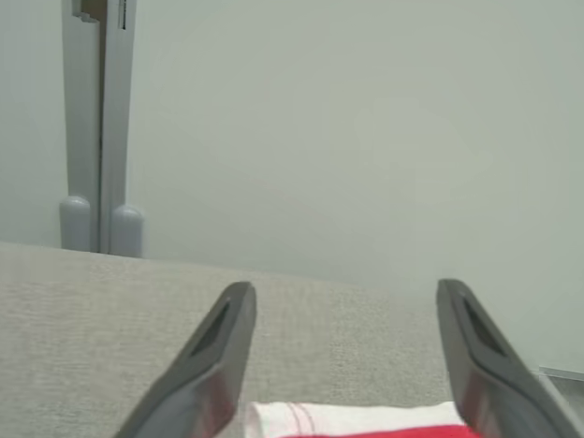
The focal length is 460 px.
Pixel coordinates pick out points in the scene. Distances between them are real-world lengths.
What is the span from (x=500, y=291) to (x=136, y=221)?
23.21 inches

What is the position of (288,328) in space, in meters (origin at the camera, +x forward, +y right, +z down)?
(0.325, -0.002, 0.078)

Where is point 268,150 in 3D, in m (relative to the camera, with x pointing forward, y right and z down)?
(0.631, -0.031, -0.091)

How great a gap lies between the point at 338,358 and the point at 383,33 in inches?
16.47

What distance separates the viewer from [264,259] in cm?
71.1

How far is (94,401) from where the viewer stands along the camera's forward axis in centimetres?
23.4

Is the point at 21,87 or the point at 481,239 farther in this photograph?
the point at 481,239

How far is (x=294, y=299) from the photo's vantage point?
14.31 inches

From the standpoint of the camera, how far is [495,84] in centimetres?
59.4

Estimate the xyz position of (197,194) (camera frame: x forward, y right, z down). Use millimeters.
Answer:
(658, -131, -33)

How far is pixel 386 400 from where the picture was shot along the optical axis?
0.28 metres

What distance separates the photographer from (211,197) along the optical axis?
66.2 cm

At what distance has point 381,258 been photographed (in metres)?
0.72

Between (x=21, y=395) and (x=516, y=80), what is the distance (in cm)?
62.0

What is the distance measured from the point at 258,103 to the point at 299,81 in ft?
0.19

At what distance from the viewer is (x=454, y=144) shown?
0.63 m

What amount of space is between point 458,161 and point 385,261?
0.19 meters

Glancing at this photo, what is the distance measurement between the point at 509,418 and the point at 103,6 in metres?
0.60

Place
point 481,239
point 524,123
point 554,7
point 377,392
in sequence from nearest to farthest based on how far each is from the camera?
point 377,392 < point 554,7 < point 524,123 < point 481,239

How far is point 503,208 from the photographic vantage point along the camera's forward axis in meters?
0.68

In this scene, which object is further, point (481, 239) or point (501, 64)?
point (481, 239)

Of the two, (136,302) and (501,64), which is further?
(501,64)

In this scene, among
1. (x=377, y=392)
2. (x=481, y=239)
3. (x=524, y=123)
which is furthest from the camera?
(x=481, y=239)
